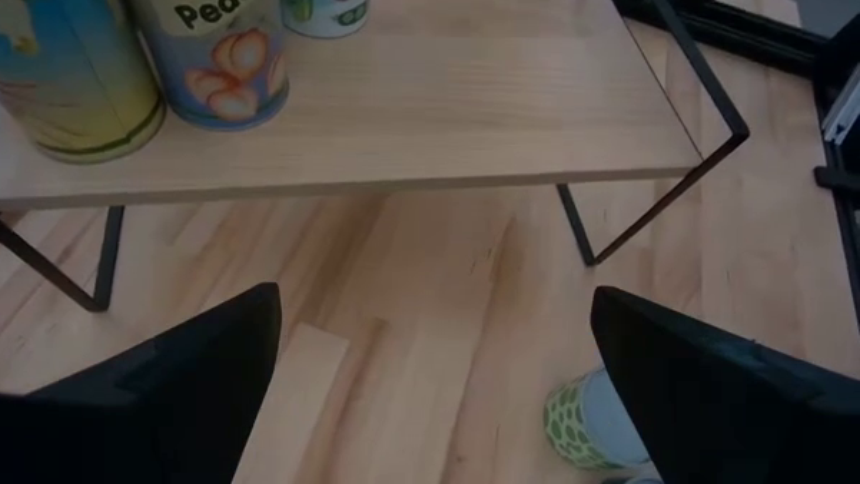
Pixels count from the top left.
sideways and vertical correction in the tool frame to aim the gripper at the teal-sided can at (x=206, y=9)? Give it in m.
0.092 left; 0.076 up
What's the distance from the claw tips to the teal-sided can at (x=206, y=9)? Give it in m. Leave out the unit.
0.162
